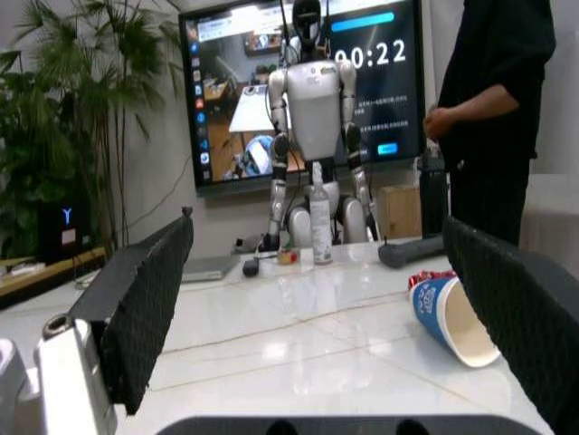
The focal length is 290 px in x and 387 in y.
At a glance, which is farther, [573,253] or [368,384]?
[573,253]

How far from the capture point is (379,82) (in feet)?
7.812

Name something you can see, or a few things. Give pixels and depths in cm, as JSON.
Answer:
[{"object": "cup", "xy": [448, 318], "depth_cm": 39.5}]

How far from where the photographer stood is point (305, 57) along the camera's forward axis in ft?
3.814

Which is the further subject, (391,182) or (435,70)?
(391,182)

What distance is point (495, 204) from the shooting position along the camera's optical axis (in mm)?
1093

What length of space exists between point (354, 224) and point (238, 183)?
1562 mm

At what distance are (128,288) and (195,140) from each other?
2.687 meters

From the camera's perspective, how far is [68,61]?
201.1 centimetres

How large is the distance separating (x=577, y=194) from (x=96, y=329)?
153.1 cm

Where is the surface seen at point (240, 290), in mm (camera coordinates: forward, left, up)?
(743, 117, -138)

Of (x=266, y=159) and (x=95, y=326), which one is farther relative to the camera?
(x=266, y=159)

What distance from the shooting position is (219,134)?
257.9cm

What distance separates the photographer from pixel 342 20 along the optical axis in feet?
7.775

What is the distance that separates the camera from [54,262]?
1574mm

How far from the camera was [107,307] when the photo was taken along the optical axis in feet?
0.235

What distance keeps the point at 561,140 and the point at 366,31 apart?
1588 mm

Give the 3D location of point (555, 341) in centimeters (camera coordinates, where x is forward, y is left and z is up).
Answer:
(7.1, -6.6, -2.3)
